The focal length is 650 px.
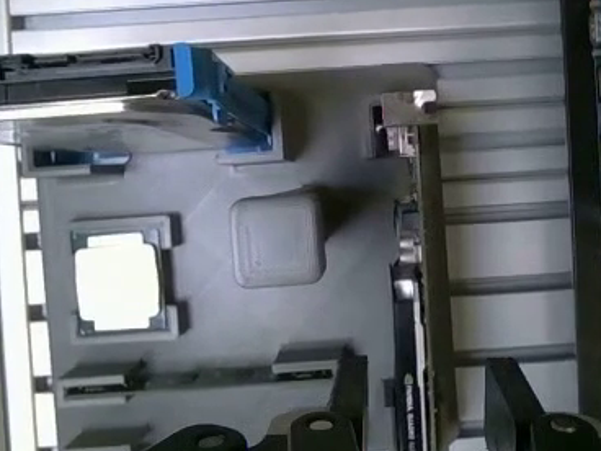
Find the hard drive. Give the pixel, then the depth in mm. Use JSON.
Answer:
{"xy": [90, 98], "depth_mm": 204}

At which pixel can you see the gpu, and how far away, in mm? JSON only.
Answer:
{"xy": [415, 321], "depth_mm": 272}

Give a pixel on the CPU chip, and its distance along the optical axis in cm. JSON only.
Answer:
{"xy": [123, 278], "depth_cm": 34.7}

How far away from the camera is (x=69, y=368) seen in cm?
36.9

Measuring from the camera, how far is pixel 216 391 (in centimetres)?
34.5

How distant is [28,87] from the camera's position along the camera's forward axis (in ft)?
0.675

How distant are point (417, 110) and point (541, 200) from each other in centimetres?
15.1

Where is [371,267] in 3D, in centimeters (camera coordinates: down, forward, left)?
(2.2, 34.6, -3.9)

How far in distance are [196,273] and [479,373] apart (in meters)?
0.162

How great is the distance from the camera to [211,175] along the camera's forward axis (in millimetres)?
351

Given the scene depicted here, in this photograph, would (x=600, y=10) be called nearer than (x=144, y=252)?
Yes

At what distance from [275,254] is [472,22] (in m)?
0.198

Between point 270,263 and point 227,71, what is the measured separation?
0.069 m

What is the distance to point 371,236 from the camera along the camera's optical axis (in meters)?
0.345

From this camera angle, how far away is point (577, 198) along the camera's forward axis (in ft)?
1.040

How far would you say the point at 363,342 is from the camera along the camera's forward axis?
35.0cm

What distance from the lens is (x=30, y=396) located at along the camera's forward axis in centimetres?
38.1

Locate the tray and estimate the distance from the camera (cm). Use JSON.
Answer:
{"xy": [286, 303], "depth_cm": 35.3}

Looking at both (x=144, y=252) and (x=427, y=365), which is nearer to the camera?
(x=427, y=365)

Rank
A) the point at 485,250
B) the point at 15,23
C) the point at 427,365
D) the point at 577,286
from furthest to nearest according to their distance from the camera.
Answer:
the point at 15,23 > the point at 485,250 > the point at 577,286 > the point at 427,365

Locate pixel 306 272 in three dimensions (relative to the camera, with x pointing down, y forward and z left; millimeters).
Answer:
(15, 212, -2)
